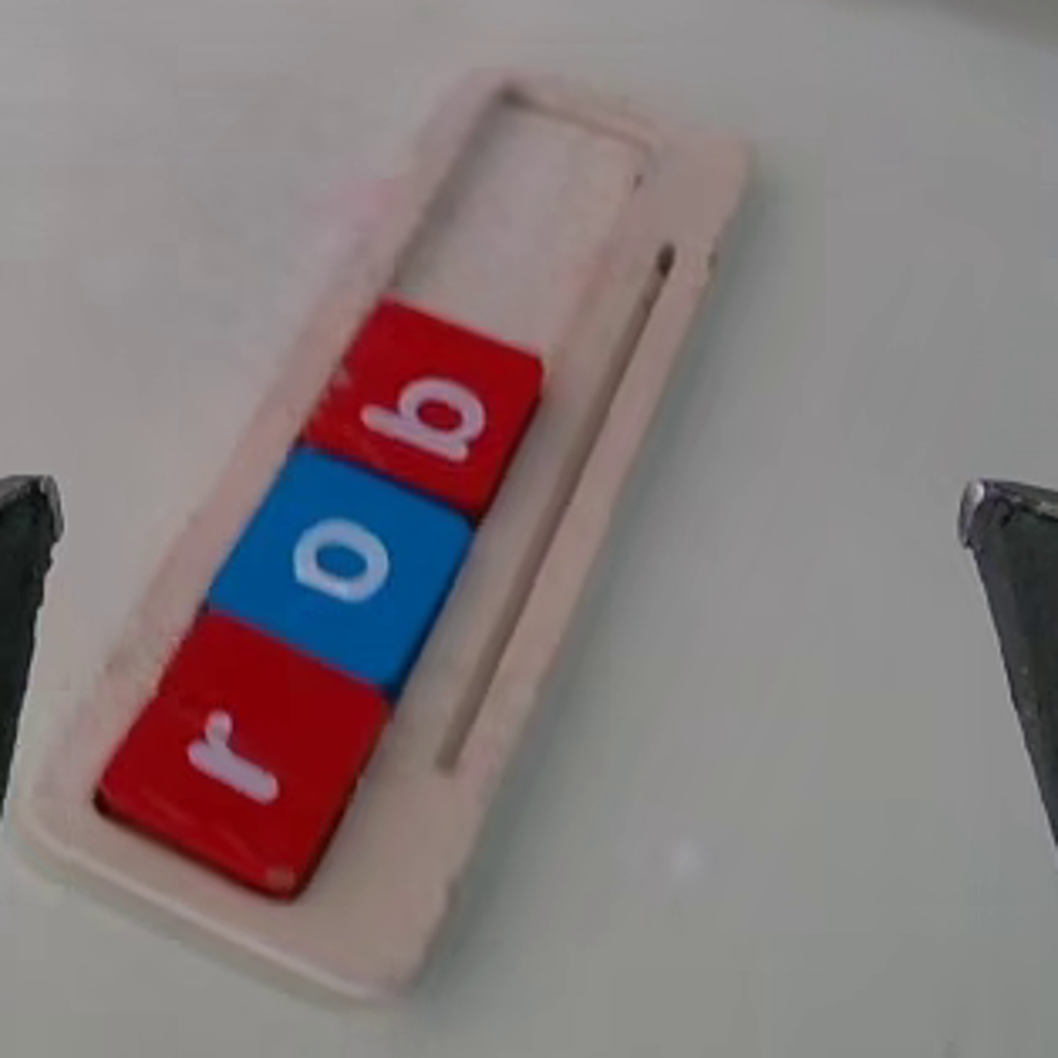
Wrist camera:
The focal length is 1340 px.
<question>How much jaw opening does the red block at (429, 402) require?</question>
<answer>0.032 m</answer>
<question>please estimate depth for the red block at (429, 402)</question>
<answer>0.221 m</answer>
